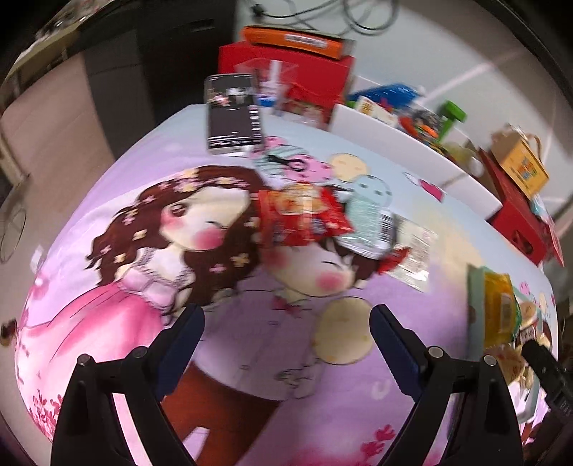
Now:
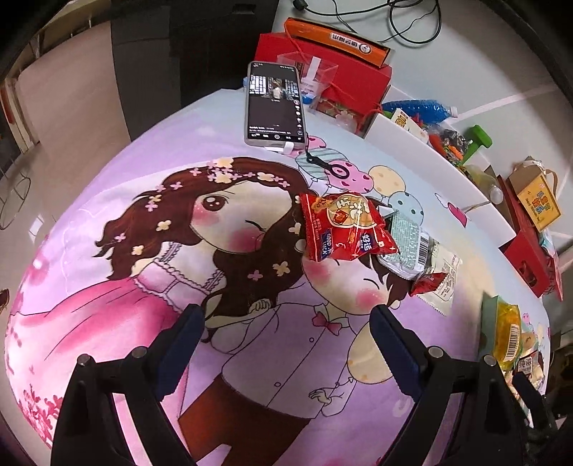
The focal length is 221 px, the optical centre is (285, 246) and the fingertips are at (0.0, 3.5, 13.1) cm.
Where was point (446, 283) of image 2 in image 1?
[417, 258]
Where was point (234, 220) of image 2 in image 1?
[197, 223]
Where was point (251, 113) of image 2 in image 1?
[212, 125]
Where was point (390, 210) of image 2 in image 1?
[349, 193]
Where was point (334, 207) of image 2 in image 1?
[282, 197]
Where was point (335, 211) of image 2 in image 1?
[282, 201]
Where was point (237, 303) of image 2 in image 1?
[203, 294]
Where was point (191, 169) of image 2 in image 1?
[161, 182]
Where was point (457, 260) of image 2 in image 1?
[429, 234]
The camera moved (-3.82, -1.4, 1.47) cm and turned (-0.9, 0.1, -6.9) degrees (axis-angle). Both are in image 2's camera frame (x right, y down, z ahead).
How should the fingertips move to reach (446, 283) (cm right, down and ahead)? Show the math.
In image 1: (417, 258)
Lens distortion: too large to triangulate
Depth by eye ≈ 19.8 cm
Right of the camera ≈ 18.1 cm
Down from the camera ≈ 4.1 cm
Offset = (right, down, depth) - fingertips = (18.1, 4.1, 19.8) - (0.0, 3.5, 13.1) = (18.1, 0.6, 6.7) cm
If I closed now, would that point be between the fingertips? no
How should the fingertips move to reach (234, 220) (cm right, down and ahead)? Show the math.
In image 1: (197, 223)
Lens distortion: too large to triangulate
Depth by eye ≈ 18.8 cm
Right of the camera ≈ -4.5 cm
Down from the camera ≈ -2.3 cm
Offset = (right, down, depth) - fingertips = (-4.5, -2.3, 18.8) - (0.0, 3.5, 13.1) = (-4.5, -5.8, 5.7) cm
If I closed now, would that point be between the fingertips? no
